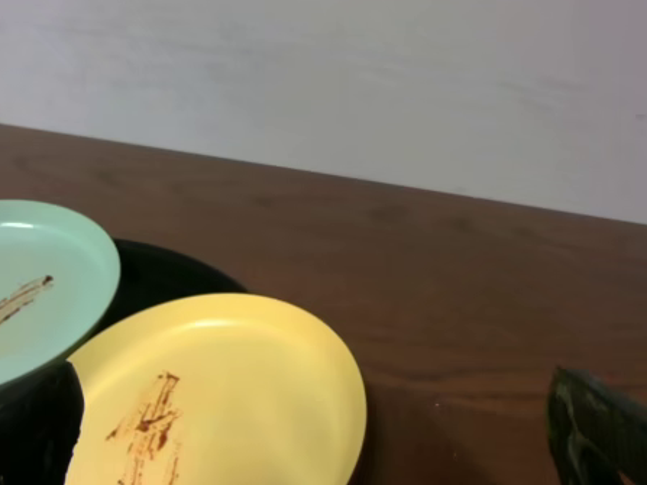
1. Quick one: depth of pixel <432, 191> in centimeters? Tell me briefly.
Somewhere near 60.9 centimeters.
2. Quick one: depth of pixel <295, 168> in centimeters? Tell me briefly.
Somewhere near 61.6 centimeters.
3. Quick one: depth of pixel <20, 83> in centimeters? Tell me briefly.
Somewhere near 60.4 centimeters.
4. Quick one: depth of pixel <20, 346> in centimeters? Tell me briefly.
Somewhere near 29.4 centimeters.
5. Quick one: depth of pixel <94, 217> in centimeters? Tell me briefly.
Somewhere near 45.5 centimeters.
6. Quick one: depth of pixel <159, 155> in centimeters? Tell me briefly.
Somewhere near 60.0 centimeters.
